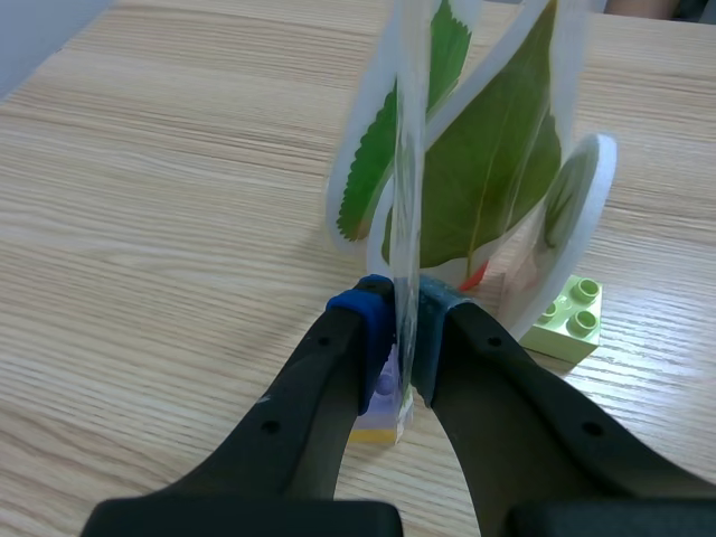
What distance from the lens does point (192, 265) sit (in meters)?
0.225

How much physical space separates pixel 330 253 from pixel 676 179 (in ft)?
0.670

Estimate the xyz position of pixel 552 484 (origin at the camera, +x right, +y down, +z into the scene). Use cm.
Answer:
(3.3, 3.6, 7.5)

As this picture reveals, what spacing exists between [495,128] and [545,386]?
0.087m

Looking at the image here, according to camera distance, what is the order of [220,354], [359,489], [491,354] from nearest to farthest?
[491,354] < [359,489] < [220,354]

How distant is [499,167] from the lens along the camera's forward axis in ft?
0.496

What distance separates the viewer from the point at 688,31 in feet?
1.109

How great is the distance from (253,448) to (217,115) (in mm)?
273

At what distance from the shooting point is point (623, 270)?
0.217 metres

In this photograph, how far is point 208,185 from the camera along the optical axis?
0.845 ft

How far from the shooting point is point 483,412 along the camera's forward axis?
0.325 ft

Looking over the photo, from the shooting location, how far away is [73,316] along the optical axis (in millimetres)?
211

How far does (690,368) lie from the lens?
18.8 cm

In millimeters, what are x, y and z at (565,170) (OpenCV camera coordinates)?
(74, -39, 158)

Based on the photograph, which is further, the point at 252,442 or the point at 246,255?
the point at 246,255

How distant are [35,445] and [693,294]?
11.81 inches

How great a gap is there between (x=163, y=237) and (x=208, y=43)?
200 mm

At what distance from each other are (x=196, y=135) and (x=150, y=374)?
0.533 feet

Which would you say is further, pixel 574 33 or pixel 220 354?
pixel 220 354

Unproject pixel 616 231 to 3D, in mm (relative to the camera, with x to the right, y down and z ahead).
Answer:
(135, -25, 231)

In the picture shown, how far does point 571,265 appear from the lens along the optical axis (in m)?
0.134

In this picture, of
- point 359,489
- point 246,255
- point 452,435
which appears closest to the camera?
point 452,435
